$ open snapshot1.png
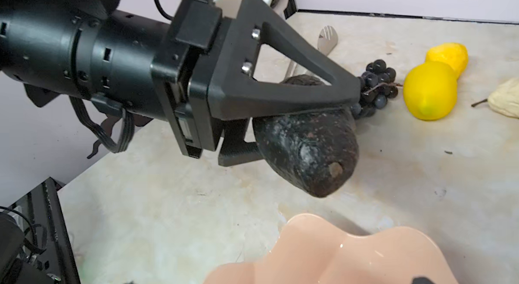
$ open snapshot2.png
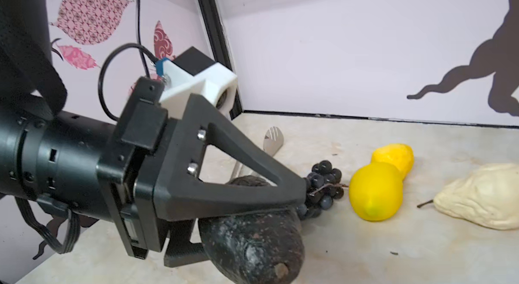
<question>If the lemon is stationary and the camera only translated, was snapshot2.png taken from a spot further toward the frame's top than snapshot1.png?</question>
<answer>yes</answer>
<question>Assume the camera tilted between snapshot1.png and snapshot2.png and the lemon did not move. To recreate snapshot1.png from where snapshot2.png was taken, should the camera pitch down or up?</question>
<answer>down</answer>
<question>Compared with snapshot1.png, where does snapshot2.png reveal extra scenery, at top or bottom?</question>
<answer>top</answer>
